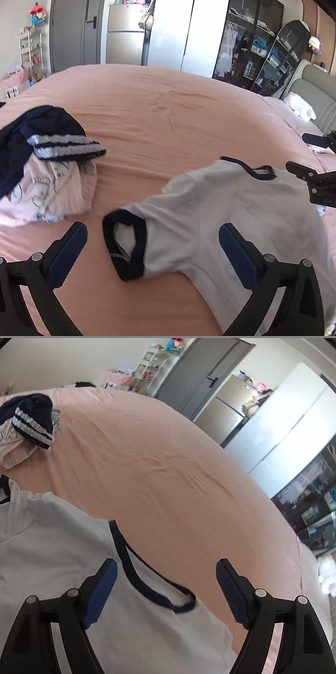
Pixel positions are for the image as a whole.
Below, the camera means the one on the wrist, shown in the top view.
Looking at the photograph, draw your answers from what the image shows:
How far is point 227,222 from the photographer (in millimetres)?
194

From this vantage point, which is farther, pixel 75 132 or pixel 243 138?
pixel 243 138

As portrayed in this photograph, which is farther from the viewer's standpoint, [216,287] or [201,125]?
[201,125]

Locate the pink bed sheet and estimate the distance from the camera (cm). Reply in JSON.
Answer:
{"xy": [155, 124], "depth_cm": 37.4}

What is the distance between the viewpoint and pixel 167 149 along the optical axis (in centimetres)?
31.4

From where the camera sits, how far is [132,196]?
21.9cm

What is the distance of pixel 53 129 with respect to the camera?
14.9 cm

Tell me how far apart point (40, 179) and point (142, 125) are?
268 millimetres

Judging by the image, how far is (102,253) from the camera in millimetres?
152

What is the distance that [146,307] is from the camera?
0.119 metres

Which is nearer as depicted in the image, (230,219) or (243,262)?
(243,262)

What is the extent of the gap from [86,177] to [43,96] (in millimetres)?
529

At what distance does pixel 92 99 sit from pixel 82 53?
2.211m

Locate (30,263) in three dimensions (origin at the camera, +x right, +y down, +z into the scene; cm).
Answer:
(-6.5, 4.5, 4.4)

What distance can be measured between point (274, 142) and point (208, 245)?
49.1 centimetres

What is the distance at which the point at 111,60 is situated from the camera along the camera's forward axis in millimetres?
1534

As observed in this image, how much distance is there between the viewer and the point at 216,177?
22.1 cm

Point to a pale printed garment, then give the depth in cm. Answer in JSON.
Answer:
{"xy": [51, 191], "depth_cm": 13.8}

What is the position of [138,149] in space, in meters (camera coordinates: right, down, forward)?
(-0.057, -0.037, 0.298)

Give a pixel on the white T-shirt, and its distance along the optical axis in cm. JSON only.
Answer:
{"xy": [232, 204], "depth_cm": 21.3}
